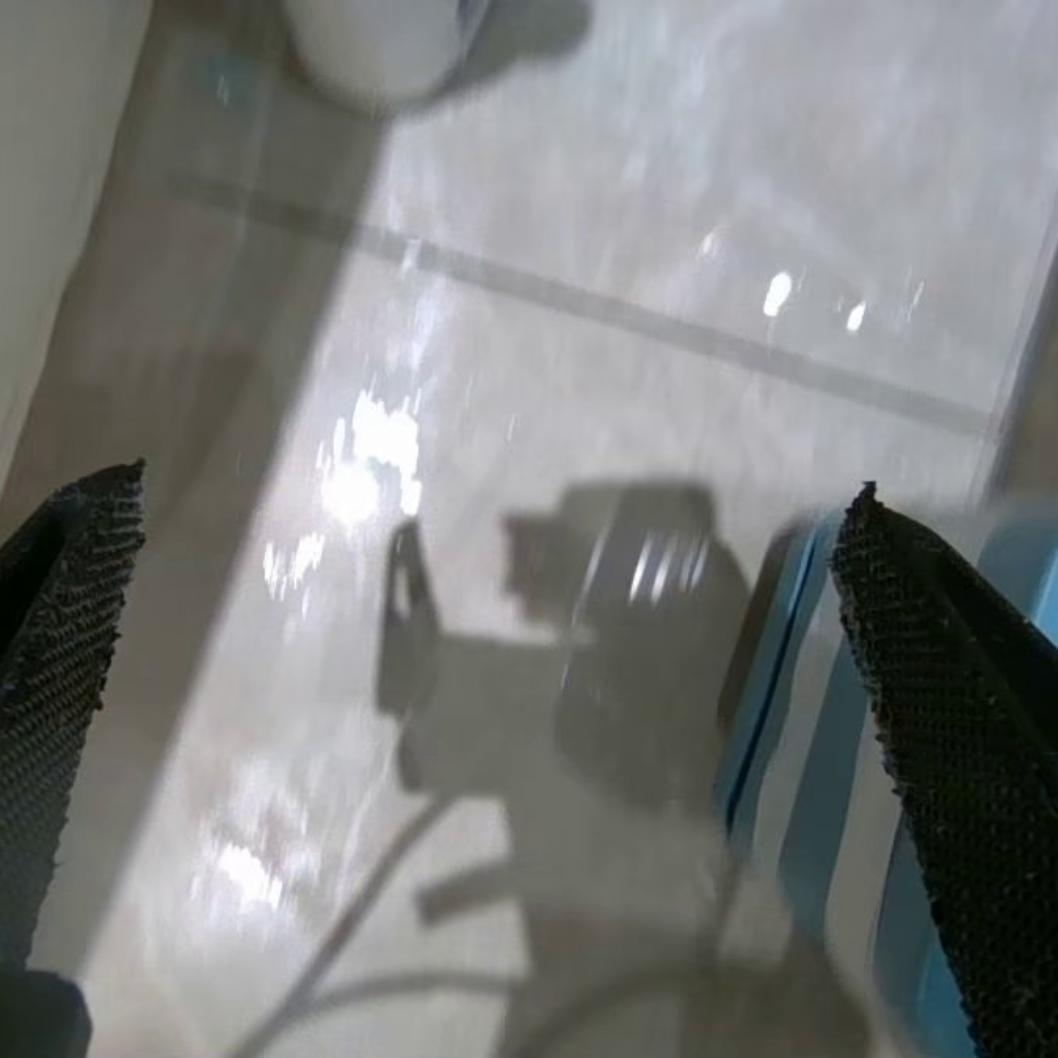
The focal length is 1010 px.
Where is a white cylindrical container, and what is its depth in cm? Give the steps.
Location: (348, 49)
Edge pixels: (300, 55), (463, 55)
Apparent size = 463 - 300 = 163 px
Actual size ≈ 5.2 cm
Distance = focal length · actual size / apparent size = 1010 · 5.2 / 163 = 32.2 cm
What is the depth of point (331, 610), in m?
0.33
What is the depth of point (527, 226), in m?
0.33
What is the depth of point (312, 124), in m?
0.34
